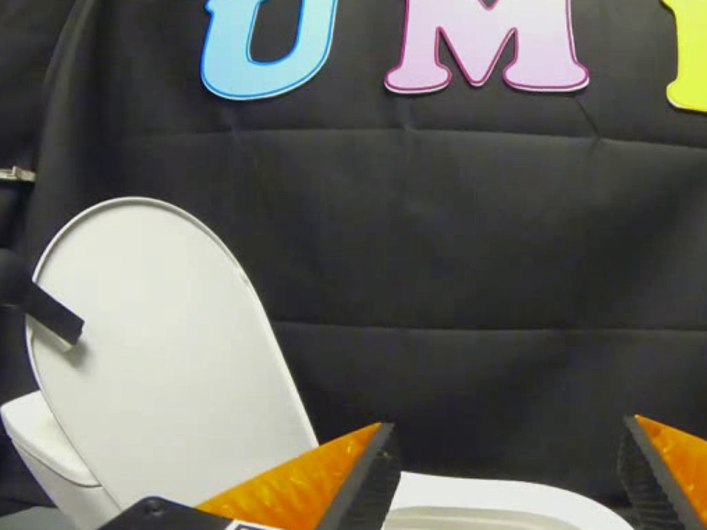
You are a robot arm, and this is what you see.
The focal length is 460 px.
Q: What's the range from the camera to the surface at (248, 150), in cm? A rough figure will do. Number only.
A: 83
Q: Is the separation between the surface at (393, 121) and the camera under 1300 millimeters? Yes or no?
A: Yes
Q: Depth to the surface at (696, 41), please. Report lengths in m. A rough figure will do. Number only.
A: 0.57
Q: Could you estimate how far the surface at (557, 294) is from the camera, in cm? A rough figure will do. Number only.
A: 72
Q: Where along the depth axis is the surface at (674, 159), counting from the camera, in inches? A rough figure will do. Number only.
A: 25
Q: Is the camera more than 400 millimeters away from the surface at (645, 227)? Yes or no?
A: Yes
